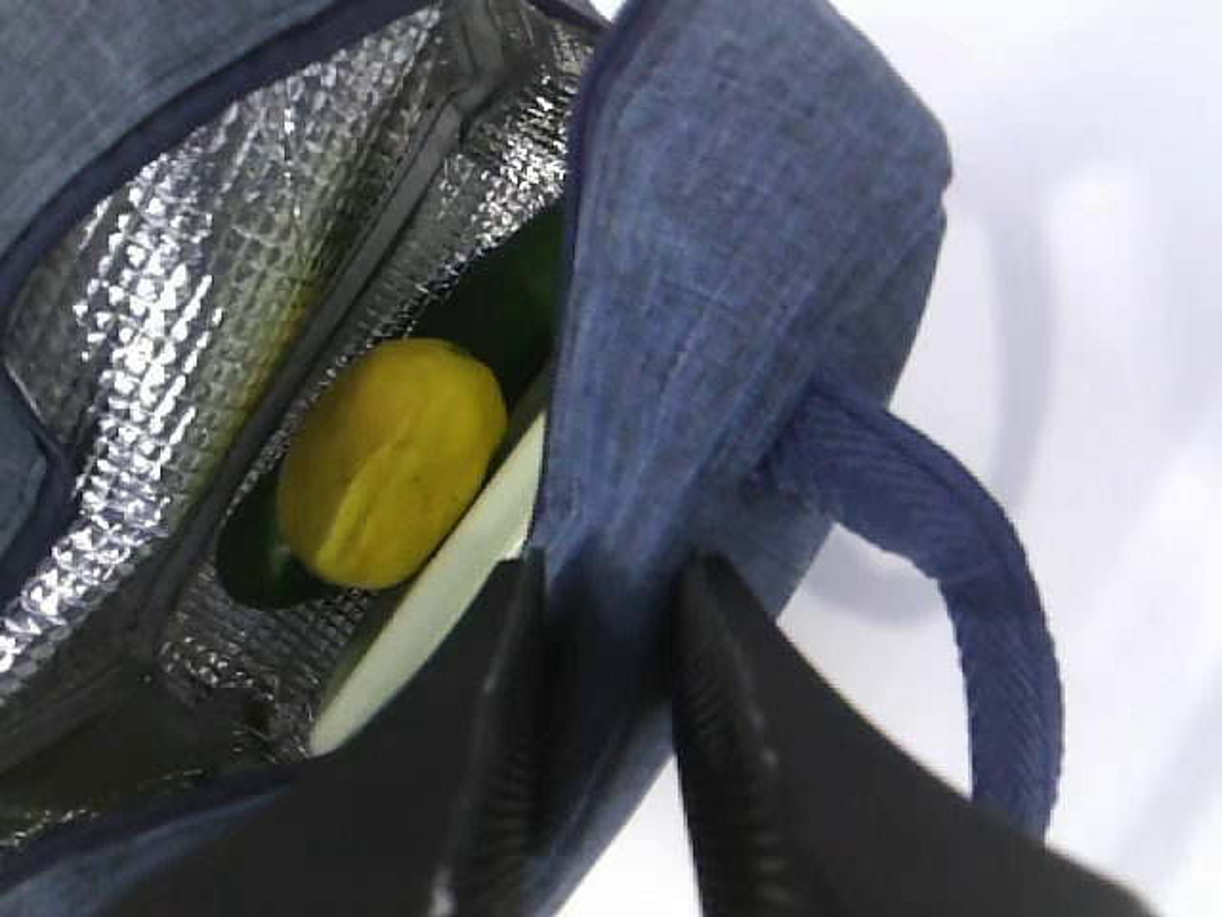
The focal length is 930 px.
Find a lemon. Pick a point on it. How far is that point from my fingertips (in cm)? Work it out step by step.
Where the fingertips would meet: at (606, 620), depth ≈ 12.1 cm
Lemon: at (388, 459), depth ≈ 19.1 cm
Ahead = object depth − fingertip depth = 19.1 − 12.1 = 7.0 cm
Right of the fingertips ≈ -4.5 cm
Down from the fingertips ≈ -1.8 cm
Straight-line distance = √(ahead² + right² + down²) = √(7.0² + (-4.5)² + (-1.8)²) = 8.5 cm
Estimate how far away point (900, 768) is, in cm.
7.4
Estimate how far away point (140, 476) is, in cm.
16.8
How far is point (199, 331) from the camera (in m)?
0.160
